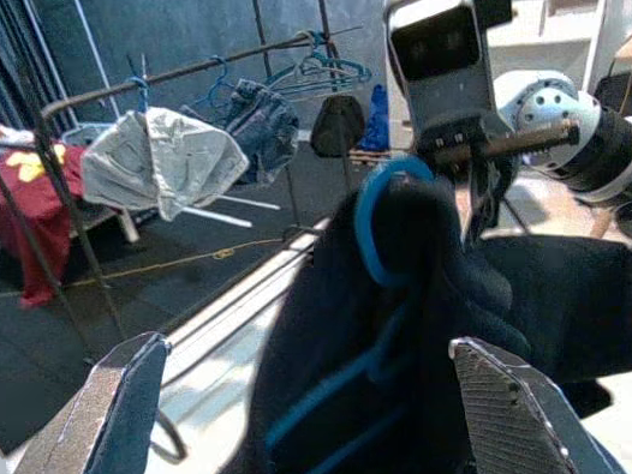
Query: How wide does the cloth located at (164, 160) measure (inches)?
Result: about 8.6 in
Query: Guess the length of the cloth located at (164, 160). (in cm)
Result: about 33.2 cm
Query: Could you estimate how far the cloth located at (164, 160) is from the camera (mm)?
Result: about 1082 mm
